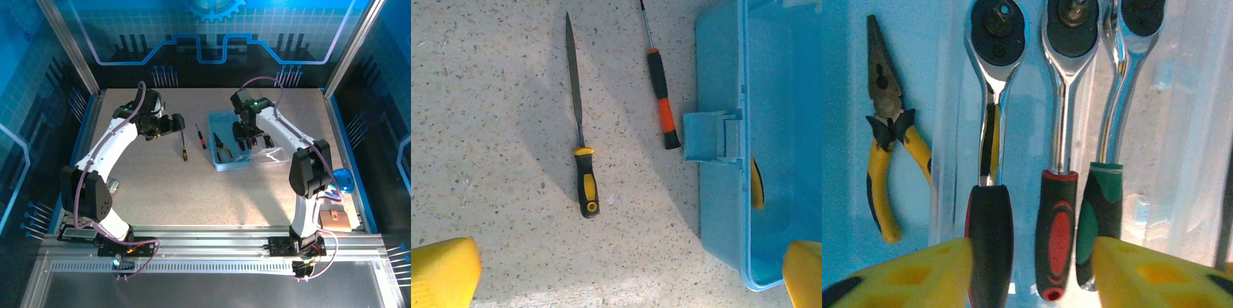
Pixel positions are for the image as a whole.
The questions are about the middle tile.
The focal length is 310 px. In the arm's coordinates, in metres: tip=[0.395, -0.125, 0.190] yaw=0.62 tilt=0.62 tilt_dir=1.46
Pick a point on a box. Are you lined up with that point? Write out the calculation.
Box: at (720, 215)
Where the gripper would land, going straight down: (539, 181)
Offset right in the picture ≈ 0.155 m
Offset up in the picture ≈ -0.036 m
Picture right, in the arm's axes = (cos(yaw), sin(yaw)) = (cos(0.62), sin(0.62)) = (0.814, 0.581)
Picture up, in the arm's axes = (-sin(yaw), cos(yaw)) = (-0.581, 0.814)
Move = offset right · picture right + offset up · picture up = 0.155 · (0.814, 0.581) + (-0.036) · (-0.581, 0.814) = (0.147, 0.061) m
Target = tip + move = (0.395, -0.125) + (0.147, 0.061) = (0.542, -0.064) m
Distance to move = √(0.147² + 0.061²) = 0.159 m
Lined up (within 0.02 m)? 0.159 ≥ 0.02, so no
